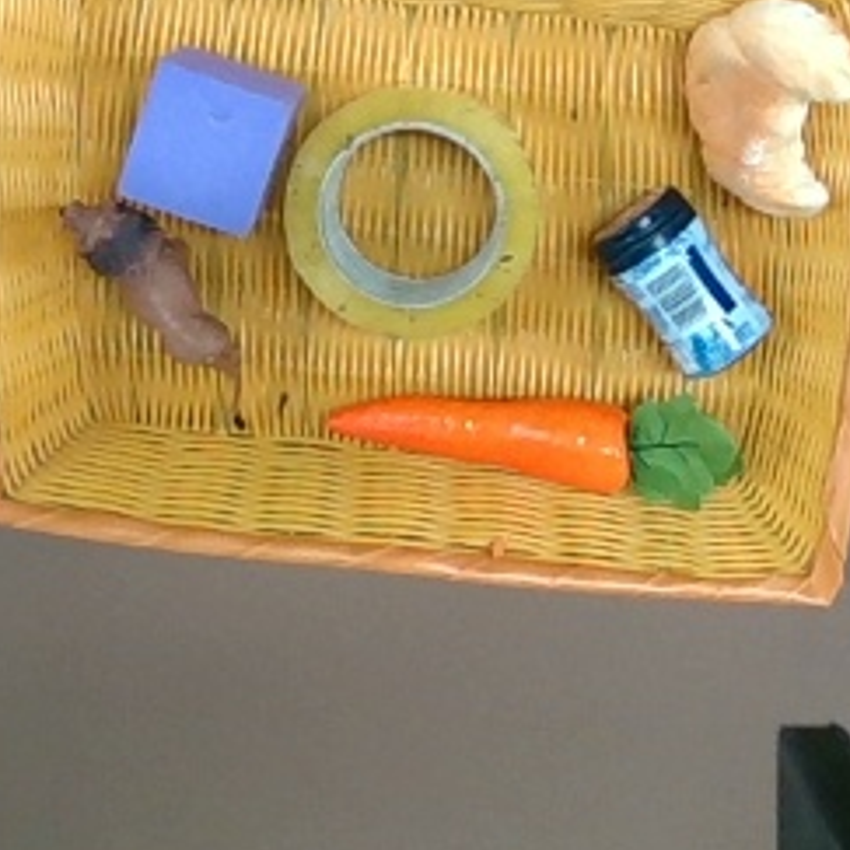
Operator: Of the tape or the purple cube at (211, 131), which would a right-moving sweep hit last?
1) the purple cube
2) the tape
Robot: 2) the tape
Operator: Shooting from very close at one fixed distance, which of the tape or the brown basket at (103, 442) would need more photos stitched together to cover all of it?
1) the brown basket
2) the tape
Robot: 1) the brown basket
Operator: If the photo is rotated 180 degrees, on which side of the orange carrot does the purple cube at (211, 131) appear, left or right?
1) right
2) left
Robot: 1) right
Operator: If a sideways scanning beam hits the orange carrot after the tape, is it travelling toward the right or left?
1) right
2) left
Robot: 1) right
